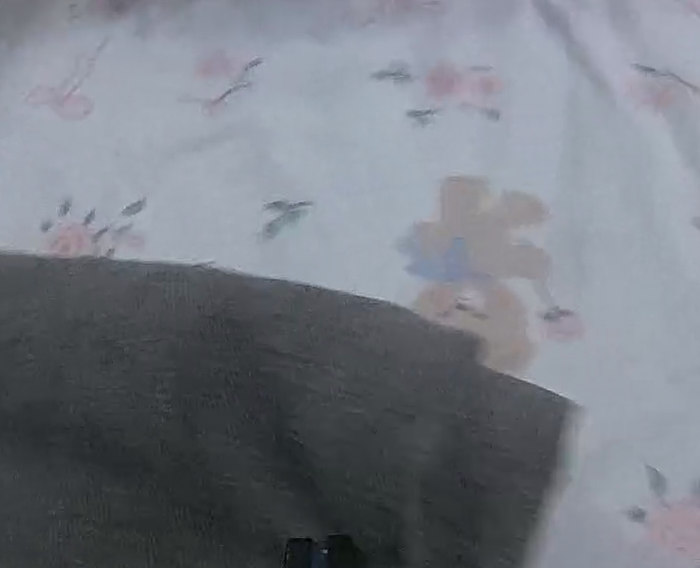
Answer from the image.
Prompt: If I'm looking through this camera, how far away is the pants near (73, 436)?
(A) 20.7 cm (B) 14.6 cm
Response: (B)

Prompt: distance from camera to the point at (332, 132)?
(A) 231.2 cm (B) 23.4 cm (C) 50.2 cm (D) 107.8 cm
Response: (B)

Prompt: How far back is the point at (238, 34) relative to the point at (194, 298), as seen by the camera?
(A) 6.8 cm (B) 23.8 cm (C) 3.6 cm (D) 12.7 cm
Response: (D)

Prompt: Hey, which is nearer the camera, the point at (132, 214) or the point at (8, 434)?
(A) the point at (132, 214) (B) the point at (8, 434)
Response: (B)

Prompt: What's the distance to the point at (328, 97) from the camera position?
(A) 49.0 cm (B) 24.4 cm
Response: (B)

Prompt: Camera-to-point at (587, 495) range?
(A) 26.8 cm (B) 46.8 cm (C) 15.4 cm
Response: (C)

Prompt: Tell me the distance between the pants near (73, 436) and the point at (194, 298).
(A) 1.3 cm (B) 2.5 cm (C) 4.9 cm (D) 0.7 cm
Response: (C)

